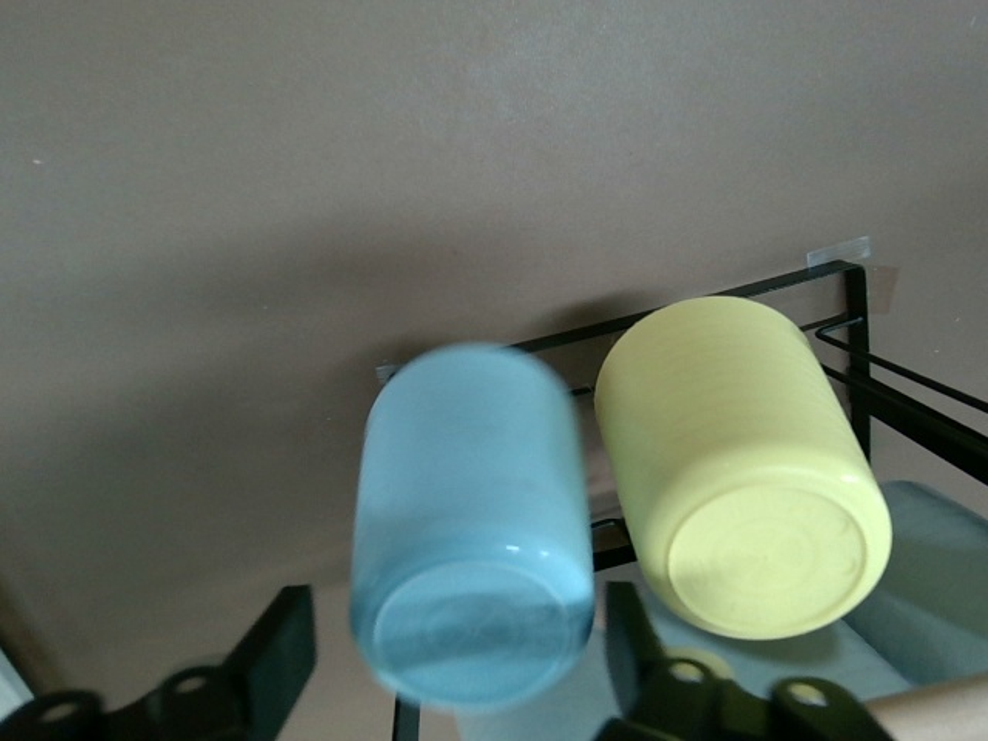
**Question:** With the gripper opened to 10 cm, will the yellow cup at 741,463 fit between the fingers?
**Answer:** Yes.

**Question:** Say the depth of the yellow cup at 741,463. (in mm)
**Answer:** Approximately 129 mm.

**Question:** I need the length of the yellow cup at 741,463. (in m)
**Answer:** Approximately 0.099 m.

